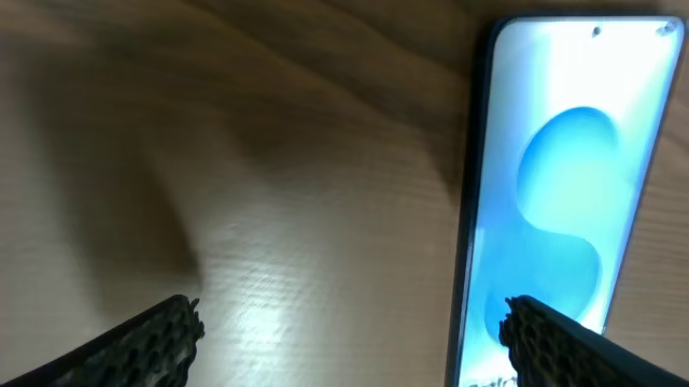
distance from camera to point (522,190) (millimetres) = 117
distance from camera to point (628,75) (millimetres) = 112
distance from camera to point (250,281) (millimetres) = 106
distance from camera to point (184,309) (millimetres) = 96
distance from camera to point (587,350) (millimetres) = 66
